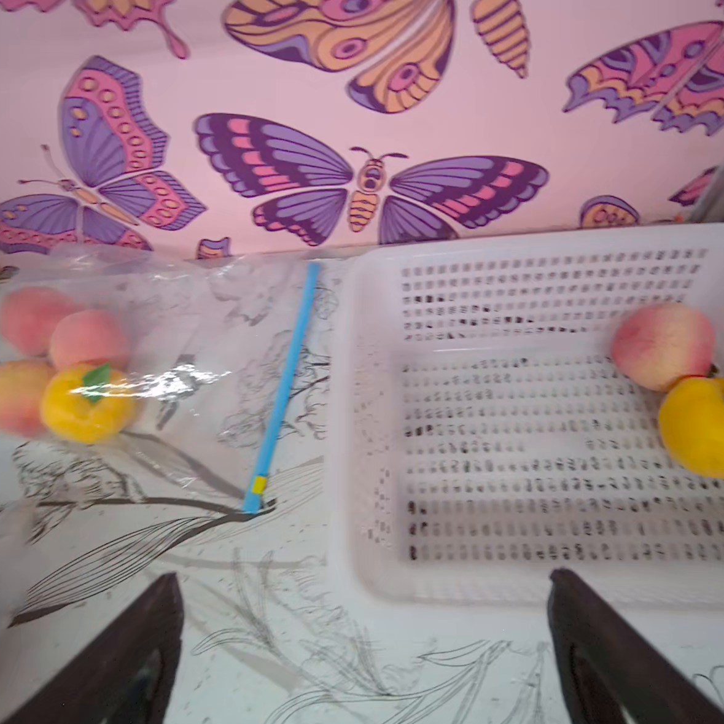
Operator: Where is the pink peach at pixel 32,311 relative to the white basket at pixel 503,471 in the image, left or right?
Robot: Left
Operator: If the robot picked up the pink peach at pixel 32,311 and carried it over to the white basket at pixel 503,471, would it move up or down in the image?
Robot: Down
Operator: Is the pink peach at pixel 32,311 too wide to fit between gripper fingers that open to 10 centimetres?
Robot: No
